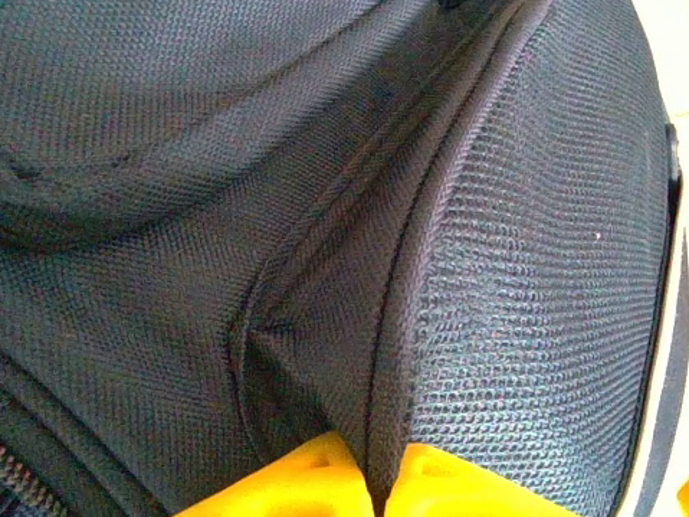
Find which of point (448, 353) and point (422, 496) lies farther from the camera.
Point (448, 353).
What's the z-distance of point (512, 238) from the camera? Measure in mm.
Around 115 millimetres.
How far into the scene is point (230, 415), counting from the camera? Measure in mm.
Around 111 millimetres.
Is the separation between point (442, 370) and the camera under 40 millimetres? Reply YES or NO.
NO.
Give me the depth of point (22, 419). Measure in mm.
Around 98 millimetres.
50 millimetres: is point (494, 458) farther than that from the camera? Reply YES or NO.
YES.
